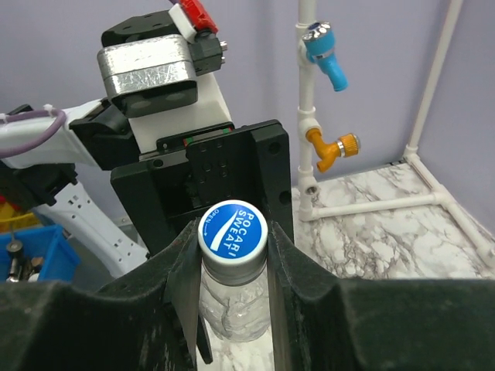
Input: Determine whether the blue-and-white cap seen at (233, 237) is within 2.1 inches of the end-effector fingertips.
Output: Yes
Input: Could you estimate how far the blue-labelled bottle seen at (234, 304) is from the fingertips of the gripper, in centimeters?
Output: 3.8
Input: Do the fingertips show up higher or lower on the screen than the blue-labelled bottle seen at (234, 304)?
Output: Higher
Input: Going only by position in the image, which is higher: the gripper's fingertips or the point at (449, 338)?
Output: The gripper's fingertips
